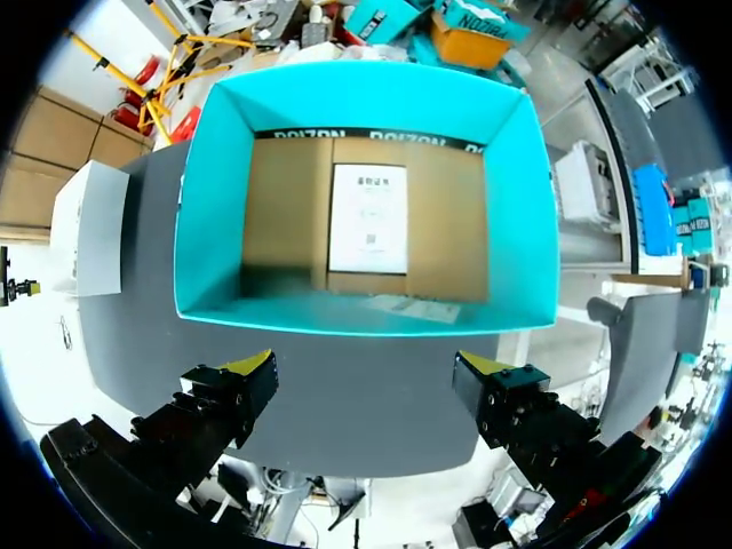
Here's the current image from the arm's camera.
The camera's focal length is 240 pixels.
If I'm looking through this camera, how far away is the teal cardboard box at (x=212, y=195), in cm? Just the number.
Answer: 24.7
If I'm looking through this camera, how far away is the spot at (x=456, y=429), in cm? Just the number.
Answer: 35.5
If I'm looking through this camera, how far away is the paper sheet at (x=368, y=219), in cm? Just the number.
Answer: 34.6
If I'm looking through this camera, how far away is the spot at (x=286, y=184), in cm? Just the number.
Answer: 34.4
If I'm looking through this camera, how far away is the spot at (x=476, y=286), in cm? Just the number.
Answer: 34.1
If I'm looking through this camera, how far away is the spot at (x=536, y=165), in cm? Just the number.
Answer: 21.1
